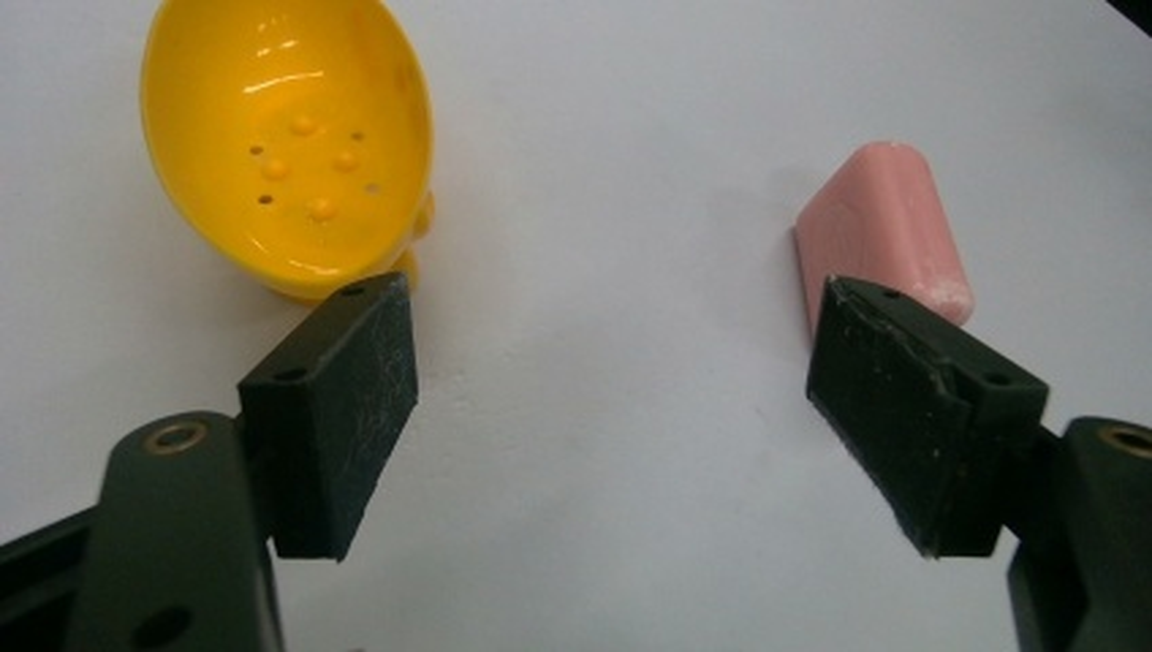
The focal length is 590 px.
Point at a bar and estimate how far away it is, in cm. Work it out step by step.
Location: (884, 226)
Opposite edges: (798, 253), (948, 228)
Span in pixels = √((948 − 798)² + (253 − 228)²) = 152 px
Actual span ≈ 5.6 cm
Depth = focal length × actual span / span in pixels = 590 × 5.6 / 152 = 21.7 cm
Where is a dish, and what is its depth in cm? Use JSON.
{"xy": [292, 134], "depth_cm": 19.2}
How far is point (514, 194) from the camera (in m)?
0.232
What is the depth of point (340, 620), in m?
0.150
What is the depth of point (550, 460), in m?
0.184
